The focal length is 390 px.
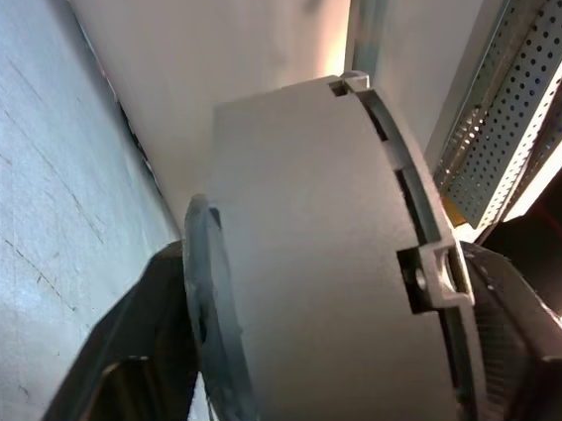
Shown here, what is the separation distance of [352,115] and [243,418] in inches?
2.41

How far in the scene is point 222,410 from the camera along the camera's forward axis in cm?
7.3

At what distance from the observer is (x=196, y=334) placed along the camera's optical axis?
72mm

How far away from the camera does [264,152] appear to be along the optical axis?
7.5 cm

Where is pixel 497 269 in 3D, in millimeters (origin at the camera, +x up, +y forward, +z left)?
(-12, 74, -42)

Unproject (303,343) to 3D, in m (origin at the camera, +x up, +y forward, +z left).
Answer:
(-0.021, 0.062, -0.004)

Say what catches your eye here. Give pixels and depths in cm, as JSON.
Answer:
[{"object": "lid", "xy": [207, 322], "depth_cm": 7.0}]

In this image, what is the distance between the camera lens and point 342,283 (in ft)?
0.207

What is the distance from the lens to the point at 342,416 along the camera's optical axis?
0.201 feet

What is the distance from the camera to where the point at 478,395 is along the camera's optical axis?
0.062 m

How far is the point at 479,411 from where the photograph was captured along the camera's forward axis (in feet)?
0.205

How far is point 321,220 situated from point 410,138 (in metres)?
0.025

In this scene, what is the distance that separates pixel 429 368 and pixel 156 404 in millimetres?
45

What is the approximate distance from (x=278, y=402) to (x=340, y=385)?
1.0 centimetres

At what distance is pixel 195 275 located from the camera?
72mm
